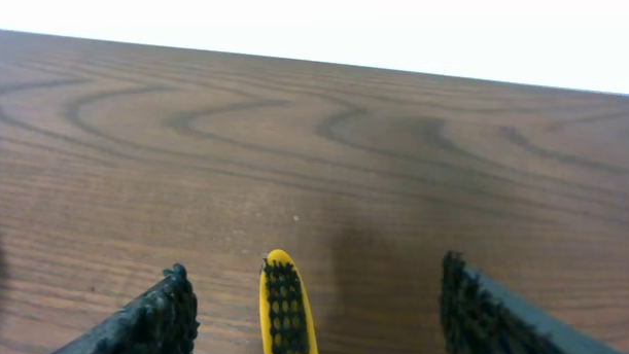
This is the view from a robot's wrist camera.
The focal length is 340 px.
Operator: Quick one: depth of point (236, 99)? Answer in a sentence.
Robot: From the lens, point (236, 99) is about 0.32 m away.
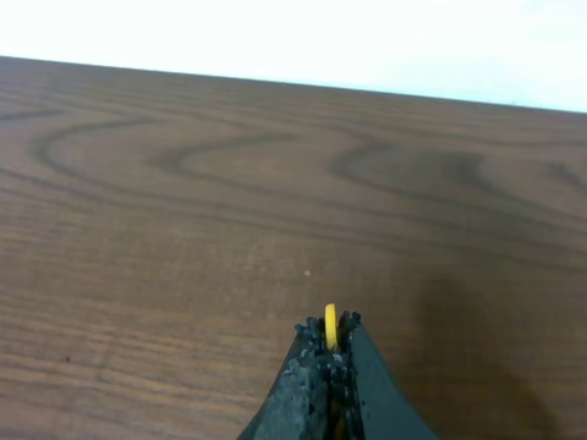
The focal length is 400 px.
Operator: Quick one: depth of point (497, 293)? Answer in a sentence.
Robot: From the lens, point (497, 293) is about 0.24 m away.
